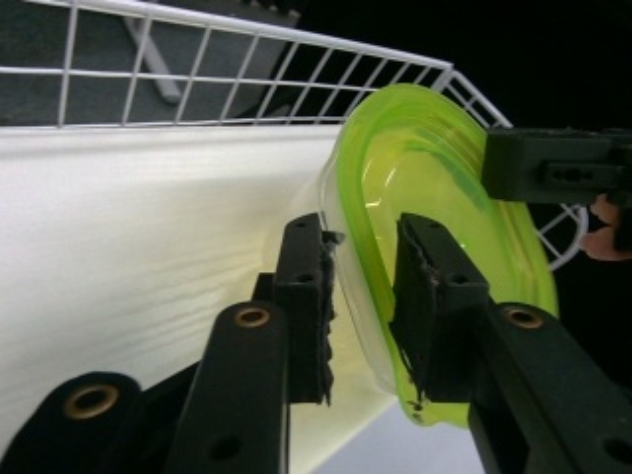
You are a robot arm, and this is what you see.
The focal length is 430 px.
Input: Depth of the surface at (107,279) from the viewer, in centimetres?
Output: About 14.6 centimetres.
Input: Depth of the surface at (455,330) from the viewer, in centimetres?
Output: About 7.5 centimetres.
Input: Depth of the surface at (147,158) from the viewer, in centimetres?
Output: About 18.1 centimetres.
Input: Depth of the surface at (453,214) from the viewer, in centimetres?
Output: About 16.7 centimetres.
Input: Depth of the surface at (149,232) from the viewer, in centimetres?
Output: About 16.4 centimetres.
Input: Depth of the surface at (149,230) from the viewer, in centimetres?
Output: About 16.4 centimetres.
